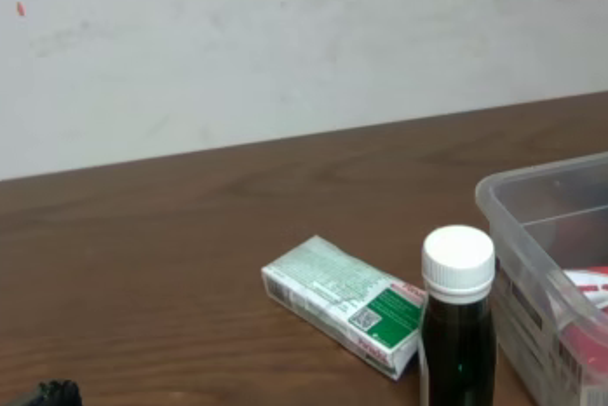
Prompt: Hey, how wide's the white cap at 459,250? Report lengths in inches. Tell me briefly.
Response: Around 1.1 inches across.

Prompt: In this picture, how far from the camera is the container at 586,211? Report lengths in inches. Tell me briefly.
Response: 13.0 inches.

